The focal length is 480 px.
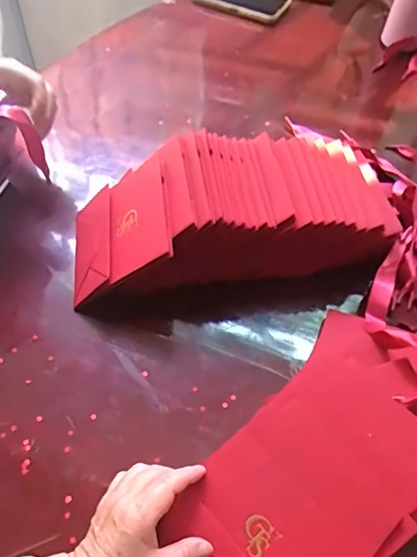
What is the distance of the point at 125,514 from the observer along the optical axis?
354mm

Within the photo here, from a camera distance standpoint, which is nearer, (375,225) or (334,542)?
(334,542)

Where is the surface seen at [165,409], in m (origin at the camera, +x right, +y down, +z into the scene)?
(-0.043, 0.132, 0.476)

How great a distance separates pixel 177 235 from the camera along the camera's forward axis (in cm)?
49.8

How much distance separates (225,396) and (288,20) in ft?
2.438

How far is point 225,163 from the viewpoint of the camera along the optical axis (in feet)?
1.843

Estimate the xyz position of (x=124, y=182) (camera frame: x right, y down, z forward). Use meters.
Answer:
(-0.100, -0.112, 0.584)

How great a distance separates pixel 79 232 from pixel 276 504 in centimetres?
39.0

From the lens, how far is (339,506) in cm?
38.8

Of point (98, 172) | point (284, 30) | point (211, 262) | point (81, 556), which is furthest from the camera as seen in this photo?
point (284, 30)

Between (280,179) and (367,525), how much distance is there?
1.169 feet

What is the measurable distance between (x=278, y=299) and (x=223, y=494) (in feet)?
0.935

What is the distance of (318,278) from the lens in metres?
0.595

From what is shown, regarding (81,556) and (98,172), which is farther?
(98,172)

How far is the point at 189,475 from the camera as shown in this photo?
387 mm

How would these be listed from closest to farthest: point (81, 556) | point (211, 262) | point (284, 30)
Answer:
point (81, 556) < point (211, 262) < point (284, 30)

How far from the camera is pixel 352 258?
1.879 ft

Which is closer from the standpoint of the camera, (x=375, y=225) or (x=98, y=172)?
(x=375, y=225)

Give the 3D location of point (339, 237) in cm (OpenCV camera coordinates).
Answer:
(13.8, -4.1, 53.7)

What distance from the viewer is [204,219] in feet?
1.613

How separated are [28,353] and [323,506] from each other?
1.085ft

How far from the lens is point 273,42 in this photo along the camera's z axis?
0.911 m

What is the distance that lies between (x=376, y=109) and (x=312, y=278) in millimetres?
492
